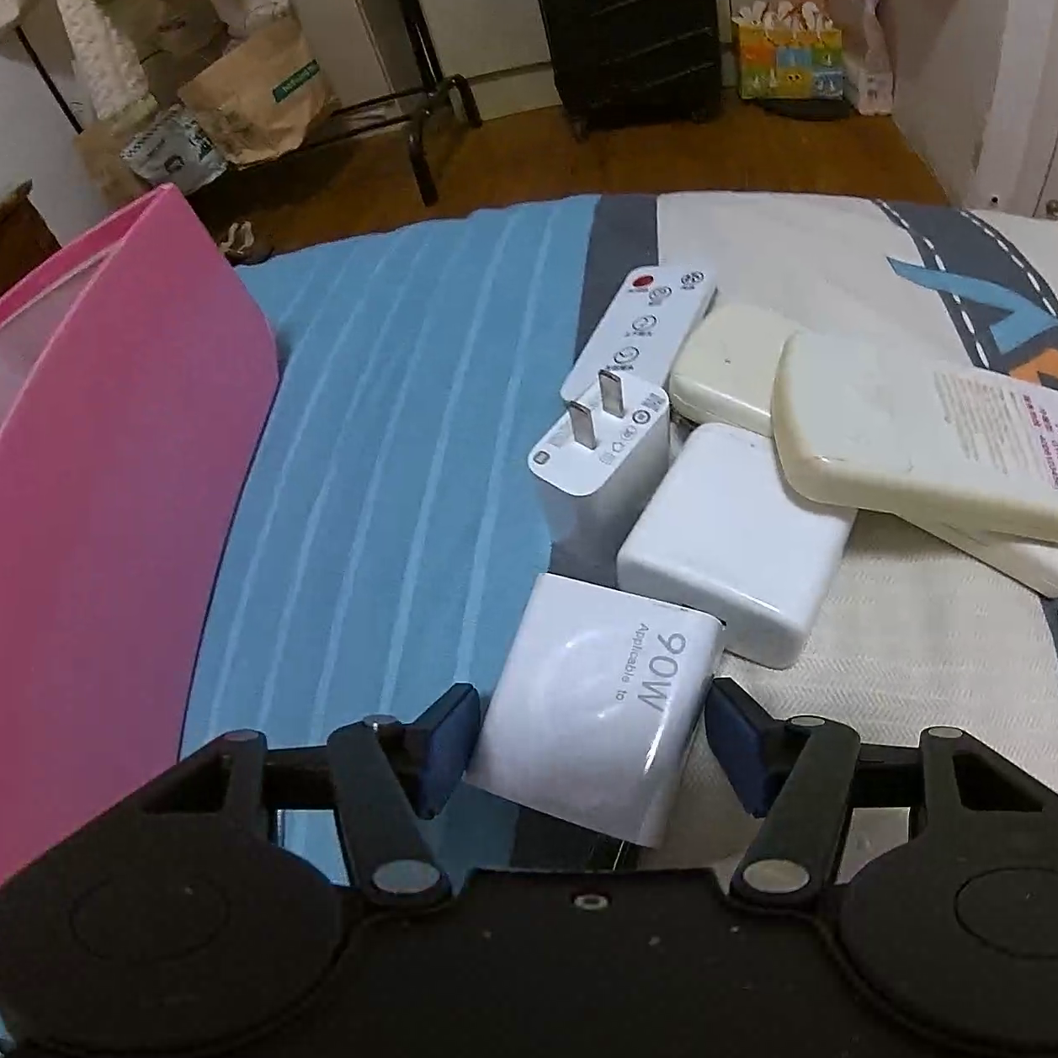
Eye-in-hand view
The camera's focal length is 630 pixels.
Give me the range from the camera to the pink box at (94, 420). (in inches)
About 5.7 inches

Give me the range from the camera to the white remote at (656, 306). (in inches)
About 8.4 inches

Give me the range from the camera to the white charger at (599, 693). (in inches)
About 5.0 inches

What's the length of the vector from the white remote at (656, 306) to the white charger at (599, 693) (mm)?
About 148 millimetres

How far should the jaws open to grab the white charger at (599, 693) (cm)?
About 4.2 centimetres

